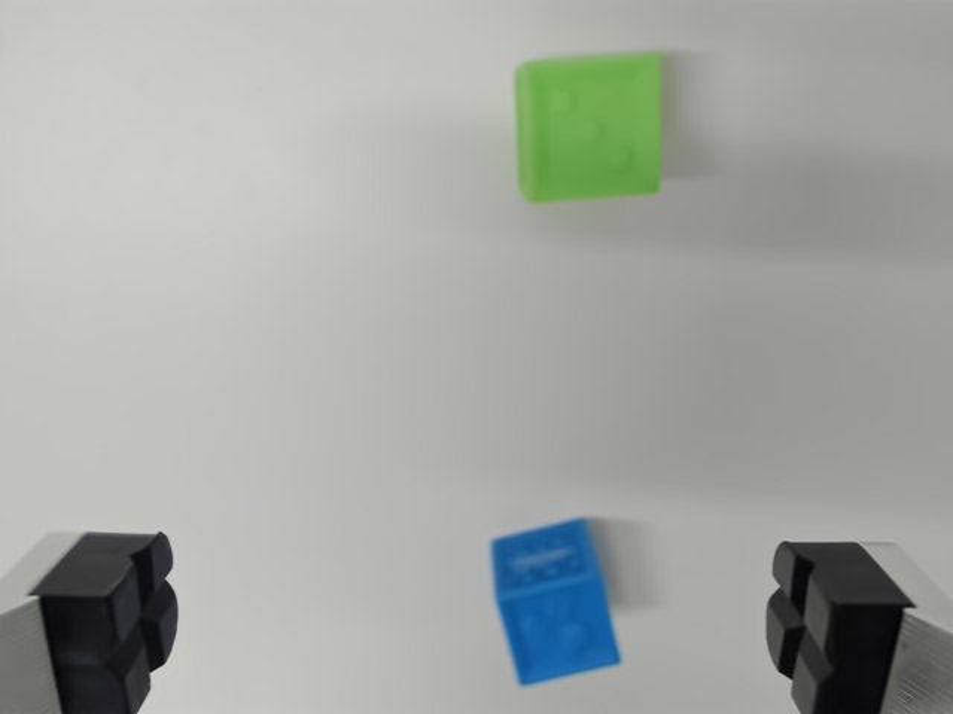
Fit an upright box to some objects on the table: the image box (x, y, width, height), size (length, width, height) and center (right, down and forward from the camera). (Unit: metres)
blue cube: [491, 519, 130, 165]; [0.054, 0.051, 0.058]; [0.039, 0.123, 0.390] m

